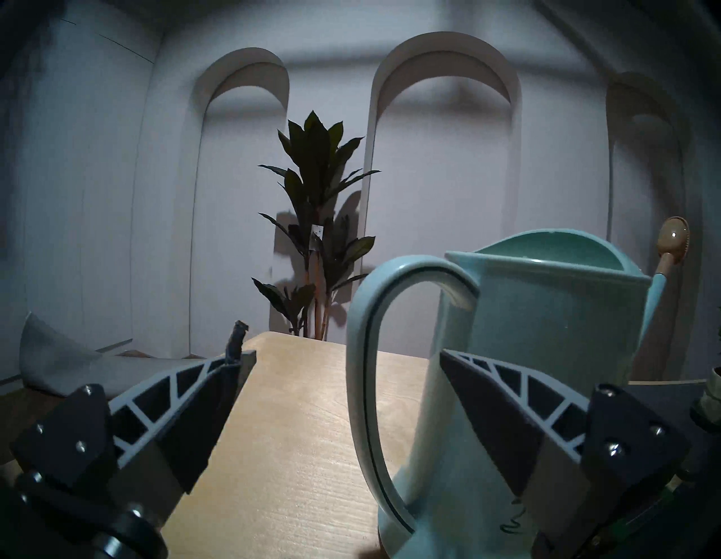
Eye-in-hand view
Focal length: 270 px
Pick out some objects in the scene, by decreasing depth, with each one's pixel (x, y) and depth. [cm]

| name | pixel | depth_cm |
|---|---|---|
| green potted plant | [328, 255] | 143.4 |
| light green watering can | [569, 306] | 9.6 |

